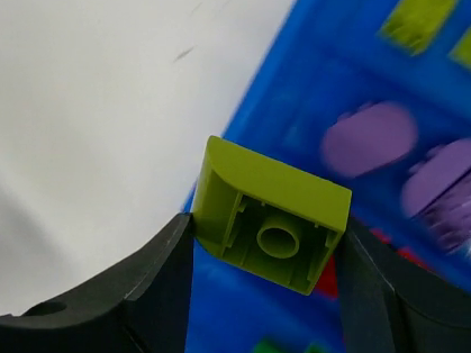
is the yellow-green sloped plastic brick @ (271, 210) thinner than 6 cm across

yes

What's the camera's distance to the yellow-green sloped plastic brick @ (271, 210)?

Roughly 13.7 cm.

